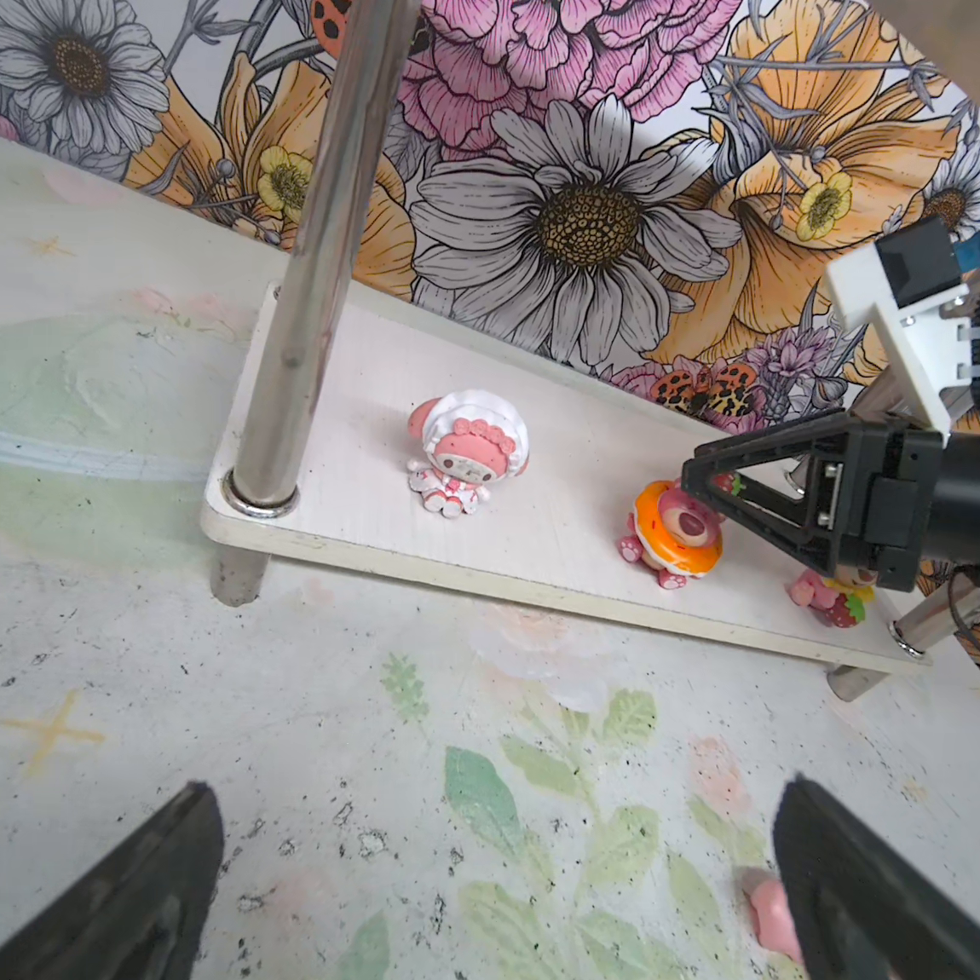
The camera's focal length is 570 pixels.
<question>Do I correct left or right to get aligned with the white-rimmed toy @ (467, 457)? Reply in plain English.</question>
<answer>To reach the white-rimmed toy @ (467, 457), the hand has to go left.</answer>
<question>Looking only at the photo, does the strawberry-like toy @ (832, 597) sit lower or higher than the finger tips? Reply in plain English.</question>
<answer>The strawberry-like toy @ (832, 597) is higher in the photo.</answer>
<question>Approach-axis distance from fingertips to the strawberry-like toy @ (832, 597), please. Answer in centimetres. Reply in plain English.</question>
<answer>In the gripper's forward direction, the gap from the tips to the strawberry-like toy @ (832, 597) measures 24.3 cm.</answer>
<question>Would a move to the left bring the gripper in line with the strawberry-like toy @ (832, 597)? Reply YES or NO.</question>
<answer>NO</answer>
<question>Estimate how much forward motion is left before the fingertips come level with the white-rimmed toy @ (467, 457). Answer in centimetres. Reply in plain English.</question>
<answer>The forward distance from the fingertips along the tool axis to the white-rimmed toy @ (467, 457) is 17.7 cm.</answer>
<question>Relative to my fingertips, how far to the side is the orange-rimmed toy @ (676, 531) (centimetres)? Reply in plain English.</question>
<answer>Lining my fingers up with the orange-rimmed toy @ (676, 531) takes a sideways move of 9.6 cm right.</answer>
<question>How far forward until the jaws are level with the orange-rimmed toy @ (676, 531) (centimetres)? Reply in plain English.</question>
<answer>Counting only the direction the gripper points, the orange-rimmed toy @ (676, 531) is ahead of the jaw tips by 20.5 cm.</answer>
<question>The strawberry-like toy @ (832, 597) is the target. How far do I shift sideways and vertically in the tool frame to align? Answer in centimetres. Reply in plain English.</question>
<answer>The alignment correction needed for the strawberry-like toy @ (832, 597) in the gripper's own frame is 21.9 cm right and 13.8 cm down.</answer>
